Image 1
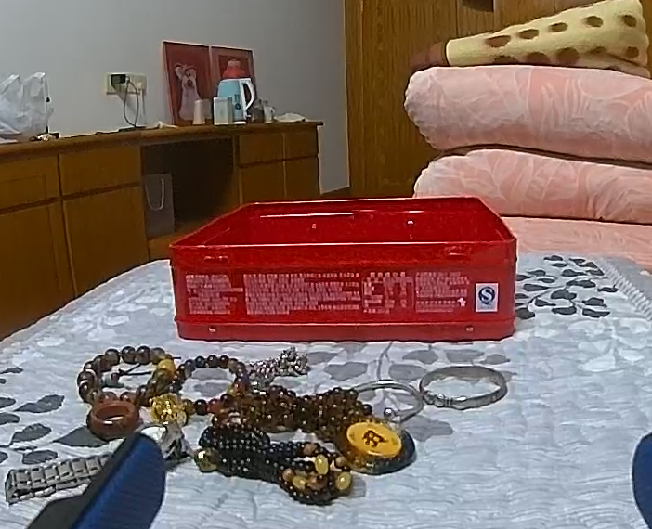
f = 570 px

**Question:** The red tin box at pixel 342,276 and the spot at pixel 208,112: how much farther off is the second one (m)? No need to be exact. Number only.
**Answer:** 2.1

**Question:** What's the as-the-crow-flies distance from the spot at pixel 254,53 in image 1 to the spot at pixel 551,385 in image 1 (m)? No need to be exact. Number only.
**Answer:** 3.3

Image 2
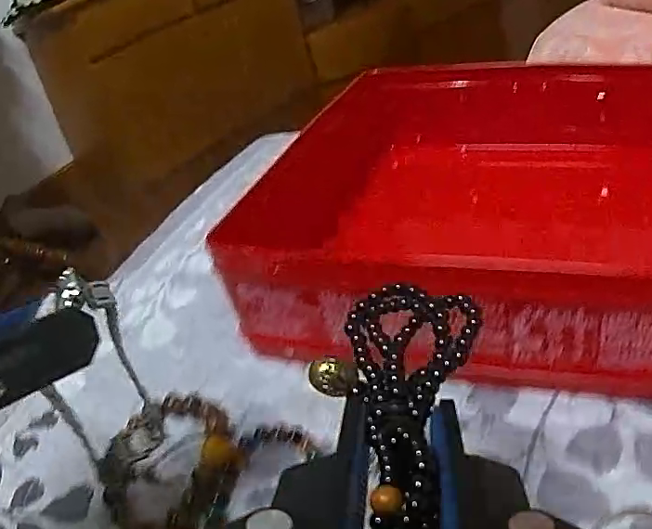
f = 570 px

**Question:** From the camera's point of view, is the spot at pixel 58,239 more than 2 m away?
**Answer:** No

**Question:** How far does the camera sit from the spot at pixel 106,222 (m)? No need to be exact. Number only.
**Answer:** 1.7

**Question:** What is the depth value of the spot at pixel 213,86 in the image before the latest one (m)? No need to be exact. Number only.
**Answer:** 3.0

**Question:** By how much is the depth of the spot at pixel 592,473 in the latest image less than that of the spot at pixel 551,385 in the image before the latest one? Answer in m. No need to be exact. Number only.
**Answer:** 0.1

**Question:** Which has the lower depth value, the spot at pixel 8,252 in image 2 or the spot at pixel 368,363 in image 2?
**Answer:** spot at pixel 368,363 in image 2

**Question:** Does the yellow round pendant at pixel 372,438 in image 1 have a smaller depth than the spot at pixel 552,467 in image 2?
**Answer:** No

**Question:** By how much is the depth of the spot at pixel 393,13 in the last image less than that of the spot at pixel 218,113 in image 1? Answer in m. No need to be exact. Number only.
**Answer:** 0.5

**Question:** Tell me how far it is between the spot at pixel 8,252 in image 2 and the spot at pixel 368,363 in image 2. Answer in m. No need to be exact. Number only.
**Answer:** 1.6

